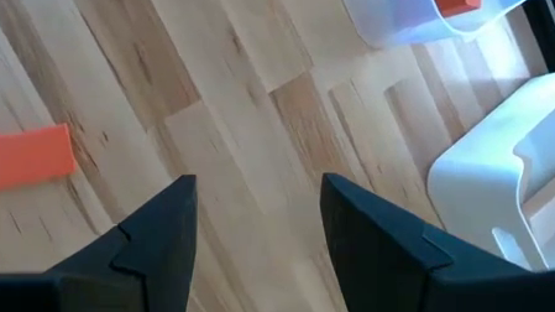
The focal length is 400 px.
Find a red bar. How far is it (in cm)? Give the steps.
Pixel: (12, 160)
Edges: (7, 134), (16, 186)
Apparent span = √((16 - 7)² + (186 - 134)²) = 53 px
True span ≈ 2.8 cm
Distance from the camera = focal length × true span / apparent span = 400 × 2.8 / 53 = 21.1 cm
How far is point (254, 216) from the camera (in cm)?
27.9
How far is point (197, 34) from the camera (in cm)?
27.2
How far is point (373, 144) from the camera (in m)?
0.317
